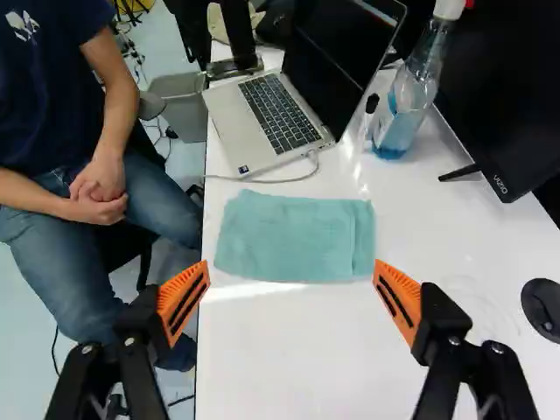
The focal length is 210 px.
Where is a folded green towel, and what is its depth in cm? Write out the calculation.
Position in the image: (294, 235)
Endpoints: (220, 232), (375, 246)
Span in the image = √((375 - 220)² + (246 - 232)²) = 156 px
True span ≈ 23.9 cm
Distance = focal length · true span / span in the image = 210 · 23.9 / 156 = 32.2 cm
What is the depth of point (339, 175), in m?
0.40
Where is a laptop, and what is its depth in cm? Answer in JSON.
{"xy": [276, 115], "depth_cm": 47.2}
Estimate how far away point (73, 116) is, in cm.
52.8
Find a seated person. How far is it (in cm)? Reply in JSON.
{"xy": [105, 187], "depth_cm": 52.6}
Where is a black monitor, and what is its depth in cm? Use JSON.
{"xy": [525, 106], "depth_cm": 26.2}
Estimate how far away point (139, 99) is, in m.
0.64
